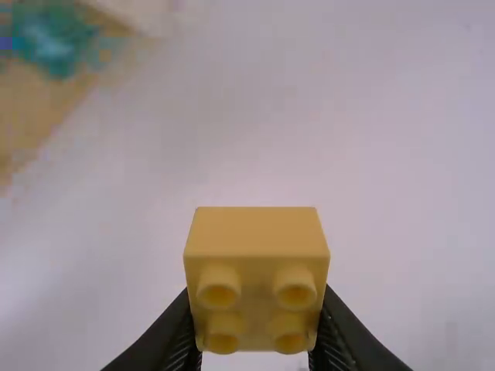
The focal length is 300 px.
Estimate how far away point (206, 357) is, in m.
0.276
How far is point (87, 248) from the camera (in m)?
0.226
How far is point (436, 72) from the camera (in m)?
0.271
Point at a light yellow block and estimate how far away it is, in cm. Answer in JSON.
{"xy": [257, 262], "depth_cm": 6.5}
